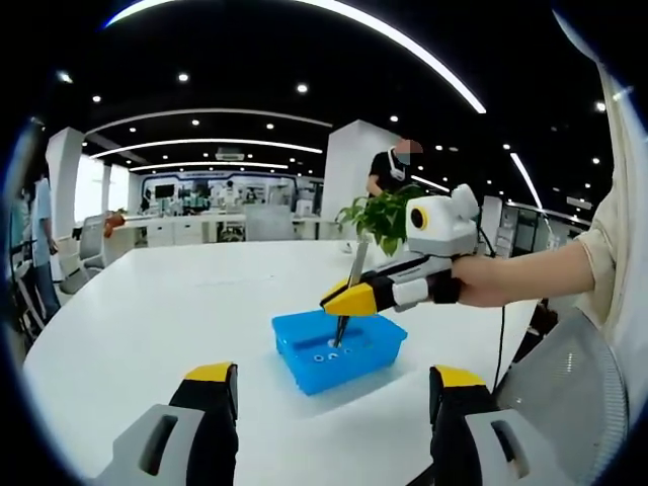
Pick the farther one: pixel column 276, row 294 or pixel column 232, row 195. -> pixel column 232, row 195
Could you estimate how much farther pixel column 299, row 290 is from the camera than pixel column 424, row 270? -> 35.4 cm
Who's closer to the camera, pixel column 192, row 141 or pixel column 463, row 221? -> pixel column 463, row 221
